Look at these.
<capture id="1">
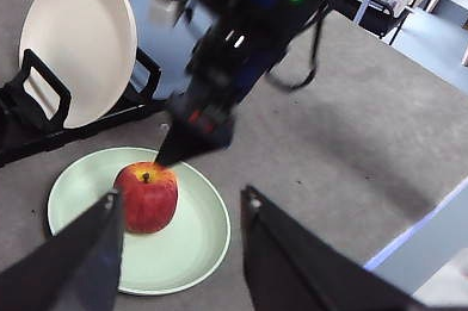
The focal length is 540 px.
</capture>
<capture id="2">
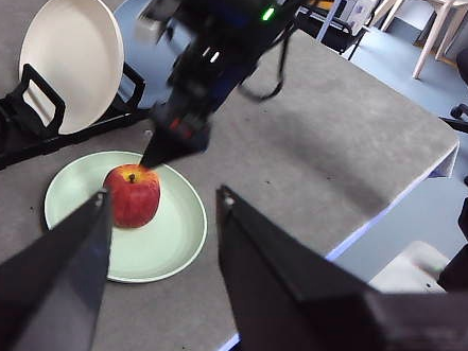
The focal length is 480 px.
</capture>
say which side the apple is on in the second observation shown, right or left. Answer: left
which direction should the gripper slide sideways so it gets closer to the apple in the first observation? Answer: left
